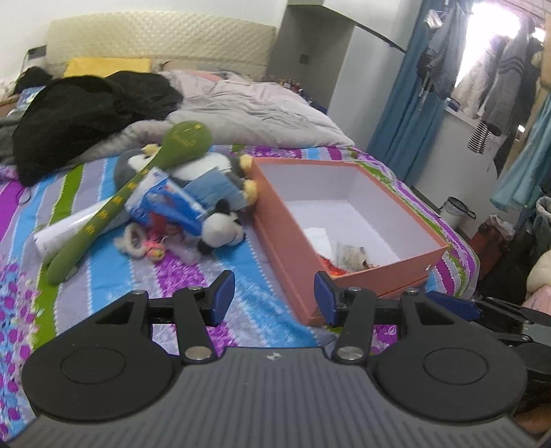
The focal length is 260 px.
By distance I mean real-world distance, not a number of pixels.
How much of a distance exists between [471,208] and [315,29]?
2142mm

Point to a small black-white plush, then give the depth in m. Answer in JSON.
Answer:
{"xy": [220, 231], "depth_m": 0.418}

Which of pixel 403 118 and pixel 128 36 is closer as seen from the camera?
pixel 128 36

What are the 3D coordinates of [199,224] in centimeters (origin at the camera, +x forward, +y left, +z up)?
(44.0, 13.3, -1.3)

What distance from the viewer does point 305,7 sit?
153.3cm

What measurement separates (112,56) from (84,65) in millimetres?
236

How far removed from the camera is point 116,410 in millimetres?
34

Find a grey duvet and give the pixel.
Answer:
(248, 110)

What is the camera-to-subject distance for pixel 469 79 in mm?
1131

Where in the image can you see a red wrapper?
(330, 267)

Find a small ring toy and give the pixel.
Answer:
(137, 241)

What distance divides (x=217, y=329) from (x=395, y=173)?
2.444 meters

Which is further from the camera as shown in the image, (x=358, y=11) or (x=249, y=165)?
(x=358, y=11)

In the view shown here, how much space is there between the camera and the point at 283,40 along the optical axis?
1.843m

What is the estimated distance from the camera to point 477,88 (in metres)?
1.095

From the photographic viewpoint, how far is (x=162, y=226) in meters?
0.427

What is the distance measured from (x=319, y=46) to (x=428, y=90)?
102.1 centimetres

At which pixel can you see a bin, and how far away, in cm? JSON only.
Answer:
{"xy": [458, 210], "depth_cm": 178.5}

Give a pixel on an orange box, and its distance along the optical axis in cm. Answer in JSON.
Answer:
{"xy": [293, 224], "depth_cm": 39.2}

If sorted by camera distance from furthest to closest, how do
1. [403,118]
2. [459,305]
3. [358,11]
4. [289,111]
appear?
[403,118] > [358,11] > [289,111] > [459,305]

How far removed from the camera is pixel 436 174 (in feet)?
6.954

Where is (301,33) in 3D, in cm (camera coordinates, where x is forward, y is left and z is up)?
(185.4, -22.9, 161.3)

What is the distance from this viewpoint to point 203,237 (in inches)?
16.47
